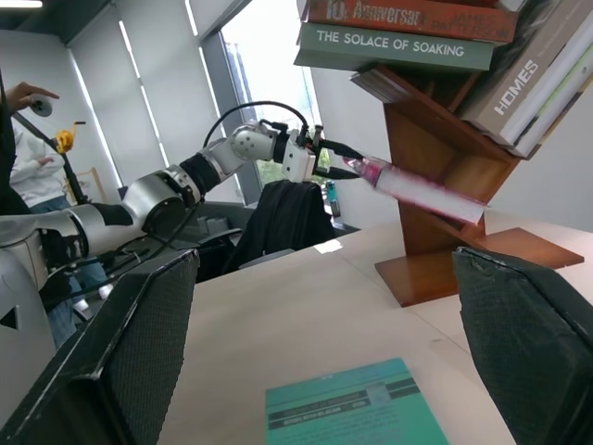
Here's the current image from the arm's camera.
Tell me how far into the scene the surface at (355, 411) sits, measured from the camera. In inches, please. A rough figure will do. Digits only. 14
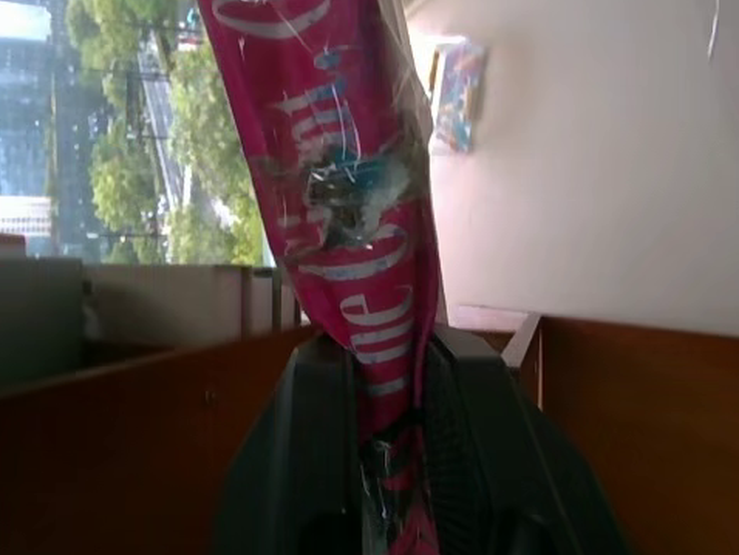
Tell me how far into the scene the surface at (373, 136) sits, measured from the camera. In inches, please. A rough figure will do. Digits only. 3
